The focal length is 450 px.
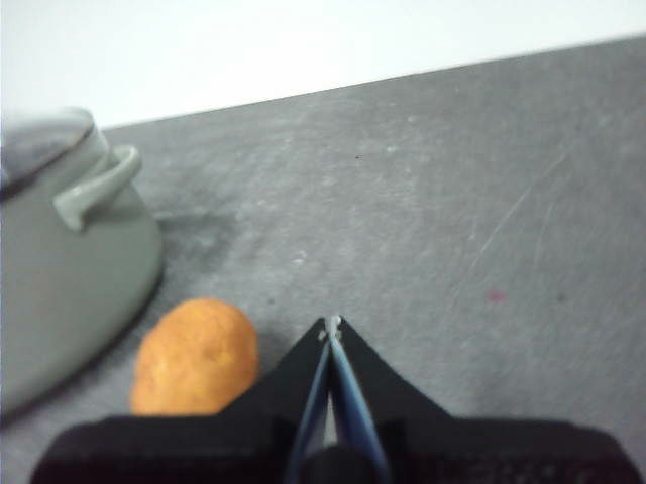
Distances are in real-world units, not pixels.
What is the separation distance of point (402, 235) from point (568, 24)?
0.494 meters

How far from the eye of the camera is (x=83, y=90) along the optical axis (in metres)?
0.870

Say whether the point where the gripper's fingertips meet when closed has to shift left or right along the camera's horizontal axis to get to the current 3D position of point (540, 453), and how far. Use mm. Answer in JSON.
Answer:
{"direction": "right", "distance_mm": 24}

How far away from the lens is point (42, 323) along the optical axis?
0.283 meters

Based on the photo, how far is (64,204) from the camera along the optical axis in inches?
11.06

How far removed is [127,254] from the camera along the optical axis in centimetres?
33.2

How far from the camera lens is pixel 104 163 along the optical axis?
32.4cm

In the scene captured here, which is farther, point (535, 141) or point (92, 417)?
point (535, 141)

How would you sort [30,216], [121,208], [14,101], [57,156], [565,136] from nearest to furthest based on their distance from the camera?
1. [30,216]
2. [57,156]
3. [121,208]
4. [565,136]
5. [14,101]

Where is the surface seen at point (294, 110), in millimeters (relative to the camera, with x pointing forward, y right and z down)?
(717, -58, -206)

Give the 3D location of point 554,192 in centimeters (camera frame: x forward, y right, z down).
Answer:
(36.9, 18.0, -3.9)

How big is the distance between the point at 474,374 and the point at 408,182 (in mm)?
231

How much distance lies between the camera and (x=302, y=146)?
23.09 inches

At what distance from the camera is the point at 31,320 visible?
0.278m

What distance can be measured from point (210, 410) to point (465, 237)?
0.727 ft

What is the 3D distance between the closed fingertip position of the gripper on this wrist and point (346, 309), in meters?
0.185

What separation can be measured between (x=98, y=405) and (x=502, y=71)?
61.9 cm

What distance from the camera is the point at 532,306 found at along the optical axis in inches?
10.95

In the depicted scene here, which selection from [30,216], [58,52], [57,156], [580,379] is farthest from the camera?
[58,52]

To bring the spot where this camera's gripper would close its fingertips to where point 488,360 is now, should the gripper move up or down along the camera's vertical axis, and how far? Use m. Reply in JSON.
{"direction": "down", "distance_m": 0.041}

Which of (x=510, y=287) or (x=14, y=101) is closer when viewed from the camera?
(x=510, y=287)

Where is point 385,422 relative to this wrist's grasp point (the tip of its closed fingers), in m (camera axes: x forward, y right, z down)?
(-0.060, 0.009, 0.003)

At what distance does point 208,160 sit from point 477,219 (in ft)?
1.301

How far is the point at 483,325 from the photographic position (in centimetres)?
27.6

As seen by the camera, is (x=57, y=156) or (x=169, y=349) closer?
(x=169, y=349)

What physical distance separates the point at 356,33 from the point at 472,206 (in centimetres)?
45.2

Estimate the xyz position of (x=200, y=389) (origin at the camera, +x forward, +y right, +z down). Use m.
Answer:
(0.225, -0.064, 0.074)
